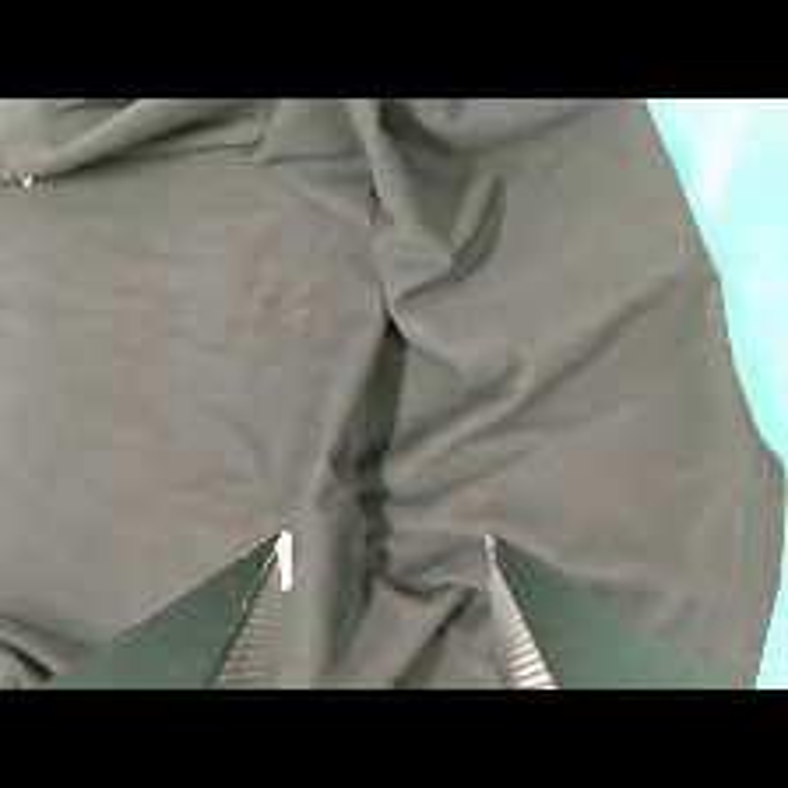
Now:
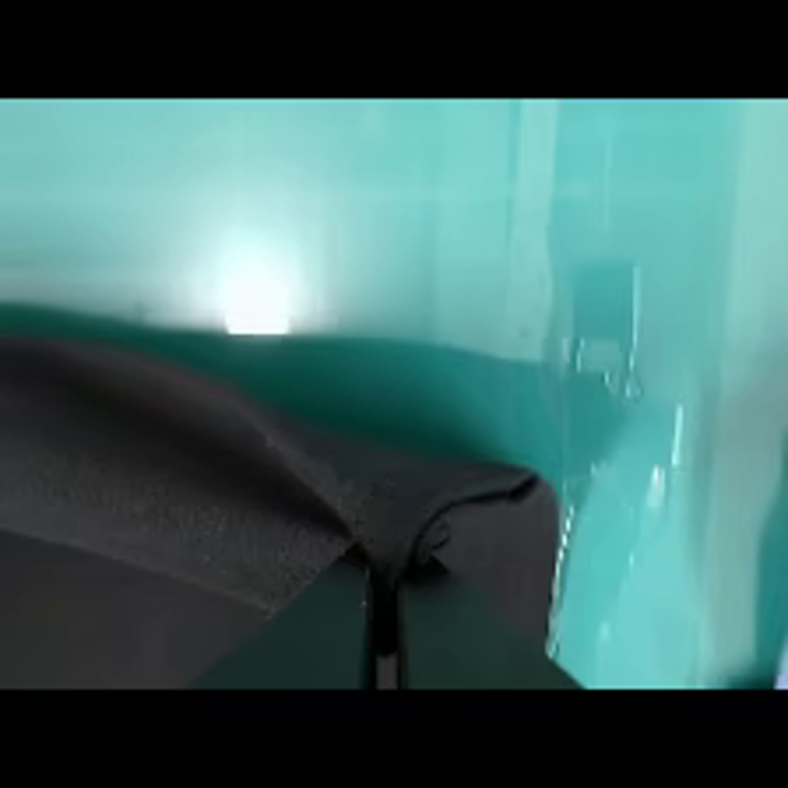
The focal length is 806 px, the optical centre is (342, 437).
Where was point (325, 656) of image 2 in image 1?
on the gripper
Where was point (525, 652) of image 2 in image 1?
on the gripper
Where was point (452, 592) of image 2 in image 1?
on the gripper
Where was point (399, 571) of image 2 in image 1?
on the gripper
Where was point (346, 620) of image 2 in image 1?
on the gripper
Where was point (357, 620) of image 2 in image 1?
on the gripper
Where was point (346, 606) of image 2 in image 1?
on the gripper
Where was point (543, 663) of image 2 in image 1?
on the gripper
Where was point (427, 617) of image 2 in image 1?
on the gripper
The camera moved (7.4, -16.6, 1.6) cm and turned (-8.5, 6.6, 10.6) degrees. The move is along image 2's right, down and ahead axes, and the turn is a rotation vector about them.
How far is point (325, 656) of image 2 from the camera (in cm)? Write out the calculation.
Same point in image 1: it moves with the camera, so can't triangulate
Estimated depth: about 11.2 cm
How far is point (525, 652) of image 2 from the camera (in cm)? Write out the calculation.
Same point in image 1: it moves with the camera, so can't triangulate
Estimated depth: about 11.2 cm
